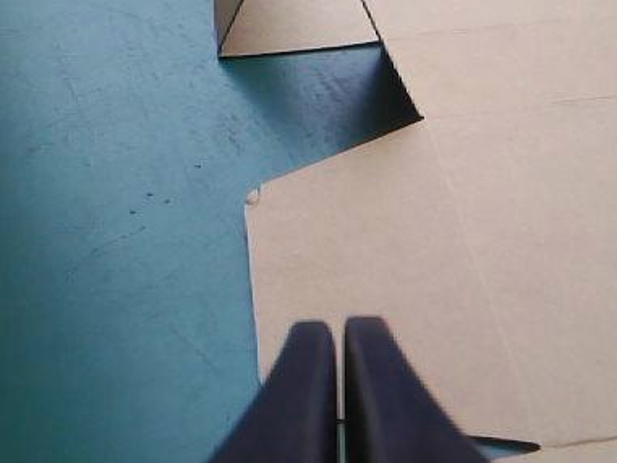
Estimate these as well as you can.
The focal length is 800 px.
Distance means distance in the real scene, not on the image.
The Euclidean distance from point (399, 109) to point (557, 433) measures 20.5 centimetres.
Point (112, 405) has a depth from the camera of 31.4 centimetres.
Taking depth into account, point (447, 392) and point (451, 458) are 23.6 centimetres apart.
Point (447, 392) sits 31.0 centimetres from the camera.
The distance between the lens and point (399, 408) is 9.1 centimetres.
